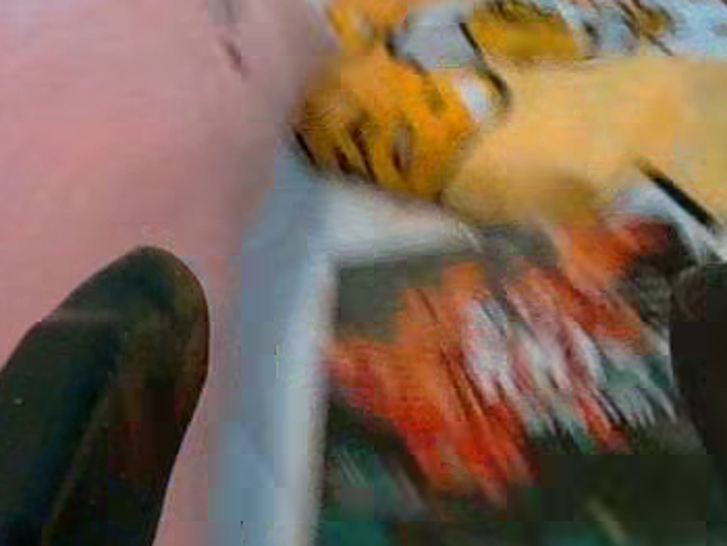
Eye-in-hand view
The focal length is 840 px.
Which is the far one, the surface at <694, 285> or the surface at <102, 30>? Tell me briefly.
The surface at <102, 30>.
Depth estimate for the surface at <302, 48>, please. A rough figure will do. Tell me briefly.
I'd estimate 15 in.
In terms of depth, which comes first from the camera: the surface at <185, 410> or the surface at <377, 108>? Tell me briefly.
The surface at <185, 410>, it seems.
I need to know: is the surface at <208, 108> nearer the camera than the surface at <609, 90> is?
yes
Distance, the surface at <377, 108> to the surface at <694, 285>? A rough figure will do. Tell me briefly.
It's about 13 in.
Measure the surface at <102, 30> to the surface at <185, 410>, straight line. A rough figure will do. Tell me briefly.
My estimate is 8 in.
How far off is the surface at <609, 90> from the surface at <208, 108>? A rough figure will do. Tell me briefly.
Looks like 8 in.
